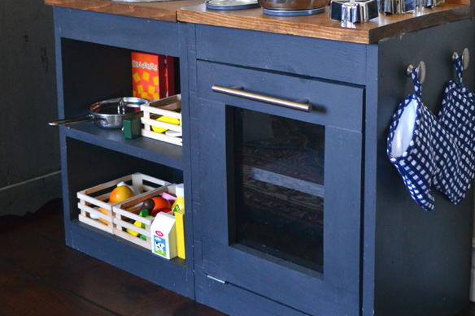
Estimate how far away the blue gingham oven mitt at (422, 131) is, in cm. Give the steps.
Edges: (413, 69), (430, 210)
Actual size ≈ 30.0 cm
Size in pixels = √((430 - 413)² + (210 - 69)²) = 142 px
Focal length ≈ 730 px
Depth = focal length × actual size / size in pixels = 730 × 30.0 / 142 = 154.2 cm
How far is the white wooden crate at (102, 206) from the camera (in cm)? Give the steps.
Edges: (78, 214), (170, 183)
Actual size ≈ 30.5 cm
Size in pixels = √((170 - 78)² + (214 - 183)²) = 97 px
Depth = focal length × actual size / size in pixels = 730 × 30.5 / 97 = 229.5 cm
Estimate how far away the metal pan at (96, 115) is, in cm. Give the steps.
Edges: (48, 124), (140, 110)
Actual size ≈ 29.4 cm
Size in pixels = √((140 - 48)² + (124 - 110)²) = 93 px
Depth = focal length × actual size / size in pixels = 730 × 29.4 / 93 = 230.8 cm
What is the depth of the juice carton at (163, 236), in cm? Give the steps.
Edges: (162, 212), (165, 258)
Actual size ≈ 12.9 cm
Size in pixels = √((165 - 162)² + (258 - 212)²) = 46 px
Depth = focal length × actual size / size in pixels = 730 × 12.9 / 46 = 204.7 cm
